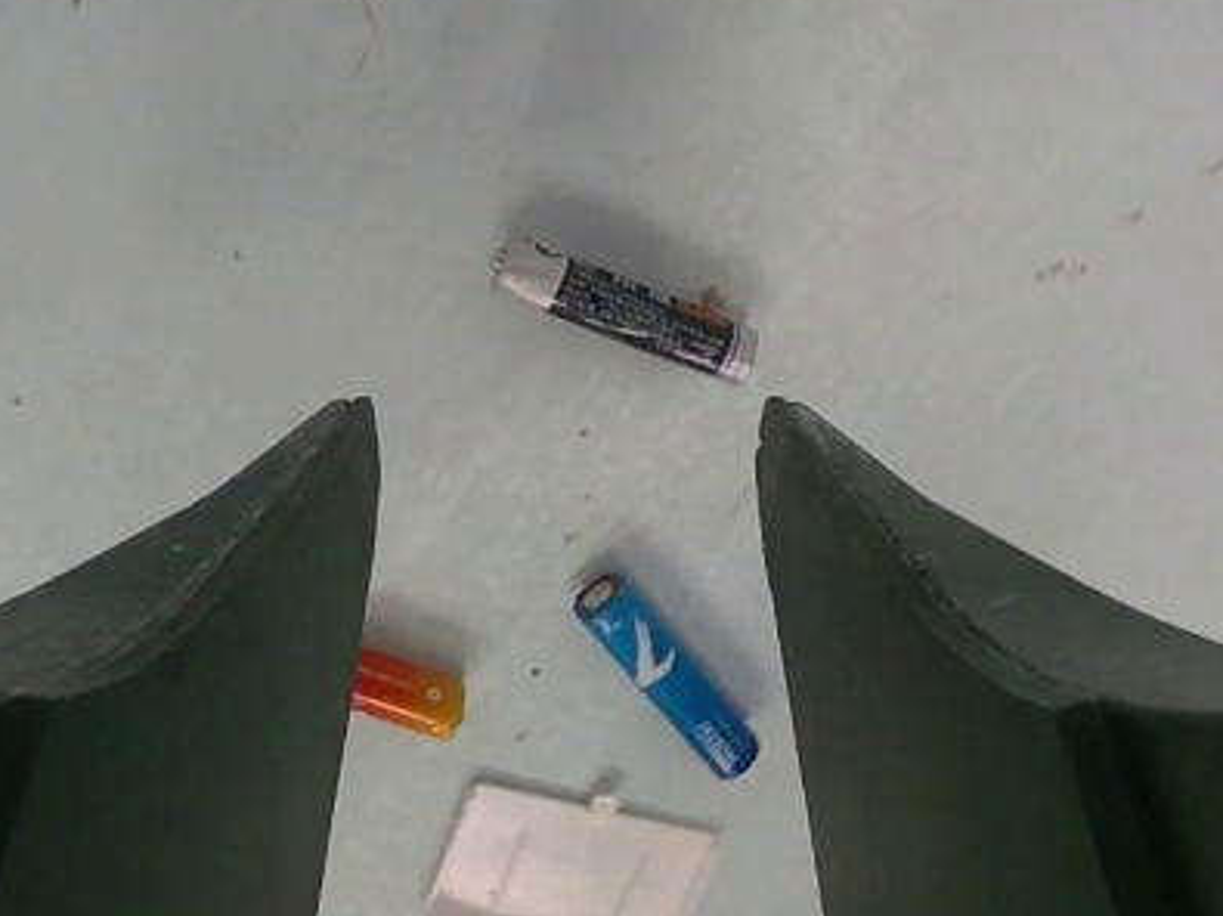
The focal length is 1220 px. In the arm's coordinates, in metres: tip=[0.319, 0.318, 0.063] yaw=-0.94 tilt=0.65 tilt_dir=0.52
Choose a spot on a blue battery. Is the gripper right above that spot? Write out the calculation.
Blue battery: pixel (626, 623)
Going straight down, the gripper lands at: (545, 319)
Offset right in the image ≈ 0.012 m
Offset up in the image ≈ -0.051 m
Image right, in the arm's axes = (cos(yaw), sin(yaw)) = (cos(-0.94), sin(-0.94)) = (0.590, -0.808)
Image up, in the arm's axes = (-sin(yaw), cos(yaw)) = (0.808, 0.590)
Move = offset right × image right + offset up × image up = 0.012 × (0.590, -0.808) + (-0.051) × (0.808, 0.590) = (-0.034, -0.040) m
New position = tip + move = (0.319, 0.318) + (-0.034, -0.040) = (0.285, 0.278) m
Distance to move = √((-0.034)² + (-0.040)²) = 0.052 m
Lined up (within 0.02 m)? 0.052 ≥ 0.02, so no
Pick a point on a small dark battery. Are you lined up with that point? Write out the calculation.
Small dark battery: pixel (695, 335)
Going straight down, the gripper lands at: (545, 319)
Offset right in the image ≈ 0.022 m
Offset up in the image ≈ -0.002 m
Image right, in the arm's axes = (cos(yaw), sin(yaw)) = (cos(-0.94), sin(-0.94)) = (0.590, -0.808)
Image up, in the arm's axes = (-sin(yaw), cos(yaw)) = (0.808, 0.590)
Move = offset right × image right + offset up × image up = 0.022 × (0.590, -0.808) + (-0.002) × (0.808, 0.590) = (0.011, -0.019) m
New position = tip + move = (0.319, 0.318) + (0.011, -0.019) = (0.330, 0.299) m
Distance to move = √(0.011² + (-0.019)²) = 0.022 m
Lined up (within 0.02 m)? 0.022 ≥ 0.02, so no
